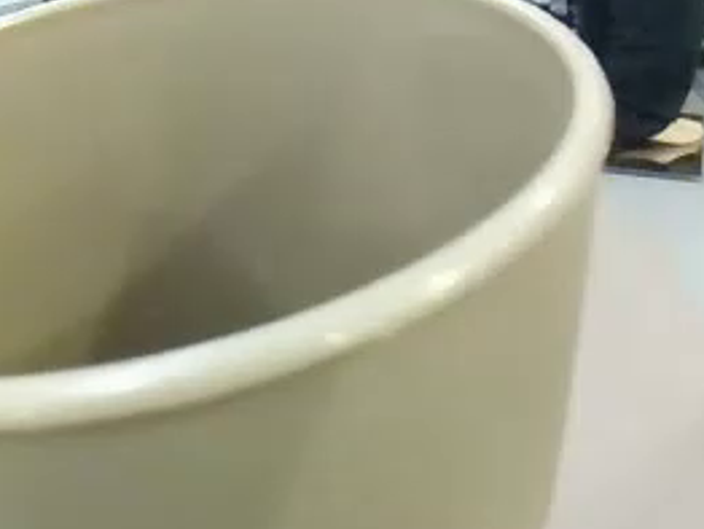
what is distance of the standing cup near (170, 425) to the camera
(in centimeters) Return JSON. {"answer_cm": 5.2}
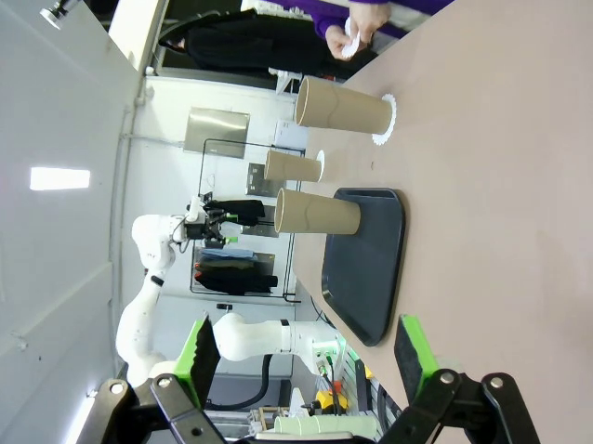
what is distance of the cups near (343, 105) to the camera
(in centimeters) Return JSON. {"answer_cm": 53.1}
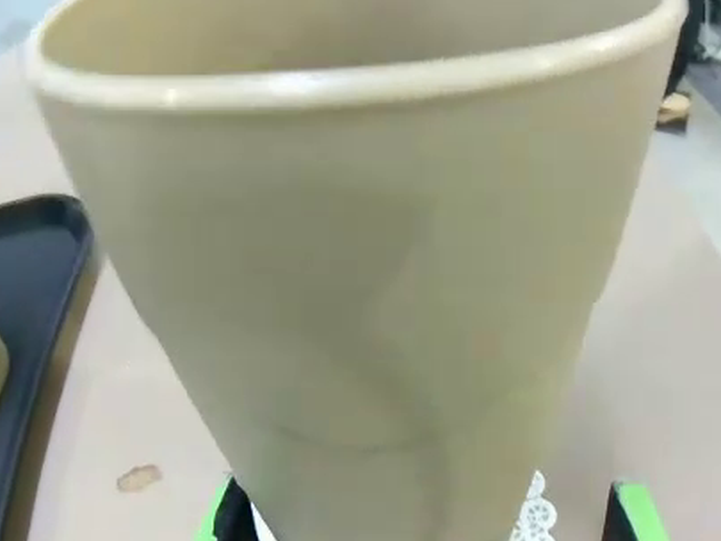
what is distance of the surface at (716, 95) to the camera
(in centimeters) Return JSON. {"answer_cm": 209.4}
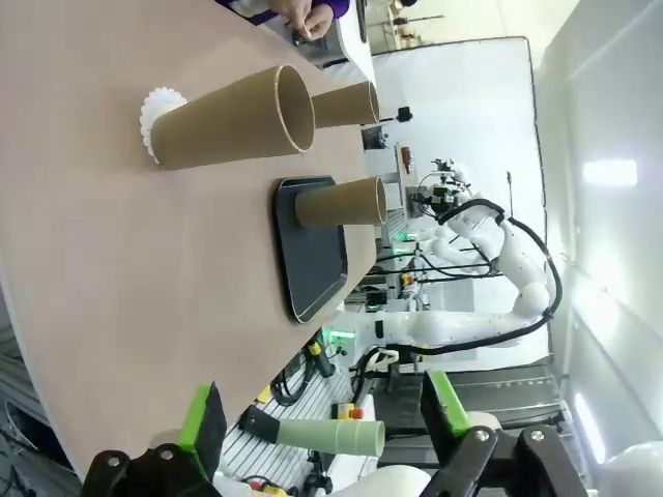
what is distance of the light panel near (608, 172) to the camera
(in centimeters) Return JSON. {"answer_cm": 268.9}
